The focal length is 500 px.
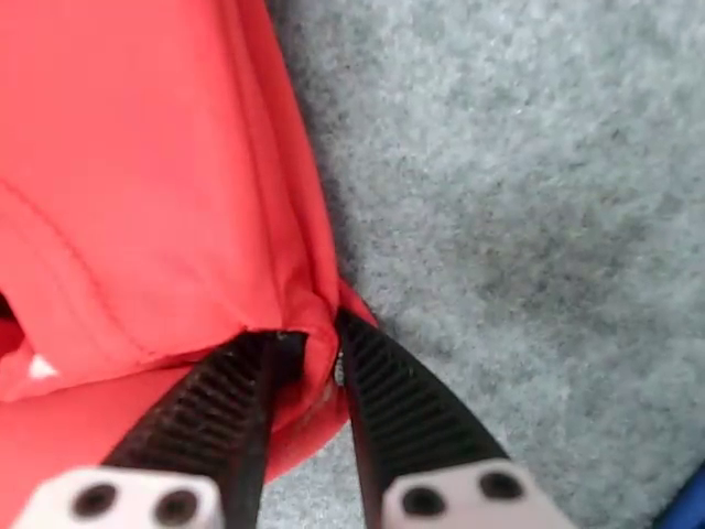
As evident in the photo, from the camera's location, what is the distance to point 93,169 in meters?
0.102

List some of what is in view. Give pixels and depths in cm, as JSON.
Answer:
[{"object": "red shirt", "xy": [143, 166], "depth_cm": 10.1}]

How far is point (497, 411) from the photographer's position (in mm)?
141

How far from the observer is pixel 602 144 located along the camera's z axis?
0.336 ft

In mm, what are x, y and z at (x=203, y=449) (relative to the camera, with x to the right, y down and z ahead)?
(-25, 33, 87)

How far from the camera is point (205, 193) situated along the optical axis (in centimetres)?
10.0

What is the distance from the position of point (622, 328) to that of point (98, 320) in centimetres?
12.5

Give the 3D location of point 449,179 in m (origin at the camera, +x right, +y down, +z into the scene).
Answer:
(0.022, -0.017, 0.108)

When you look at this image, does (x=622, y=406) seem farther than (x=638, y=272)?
Yes

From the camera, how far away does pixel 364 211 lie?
11.3 cm

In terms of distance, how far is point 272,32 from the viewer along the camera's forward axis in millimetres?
91

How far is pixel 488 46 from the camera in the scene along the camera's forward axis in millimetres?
95

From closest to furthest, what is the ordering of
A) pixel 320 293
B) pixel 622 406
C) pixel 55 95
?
pixel 55 95
pixel 320 293
pixel 622 406

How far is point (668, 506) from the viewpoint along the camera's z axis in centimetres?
15.6

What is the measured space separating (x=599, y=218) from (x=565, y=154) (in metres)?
0.018

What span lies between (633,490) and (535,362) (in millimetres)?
63

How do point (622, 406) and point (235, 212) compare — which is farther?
point (622, 406)

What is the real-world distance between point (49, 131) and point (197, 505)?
0.075 meters
